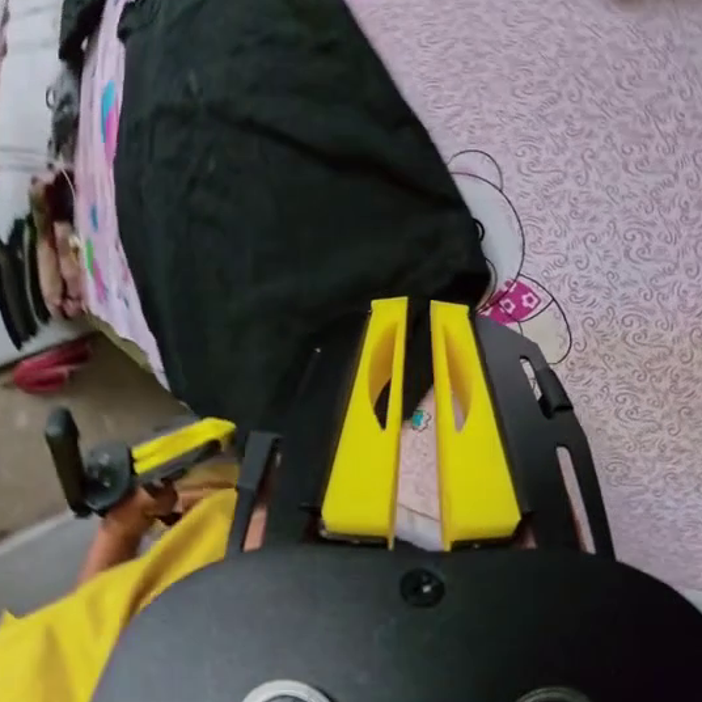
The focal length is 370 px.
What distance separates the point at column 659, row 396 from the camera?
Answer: 16.1 centimeters
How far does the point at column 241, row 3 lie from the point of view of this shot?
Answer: 28.0 centimeters
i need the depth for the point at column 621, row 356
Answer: 17.1 centimeters
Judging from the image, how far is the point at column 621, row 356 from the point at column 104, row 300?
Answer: 136.8 centimeters
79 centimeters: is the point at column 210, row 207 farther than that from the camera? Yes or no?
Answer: no
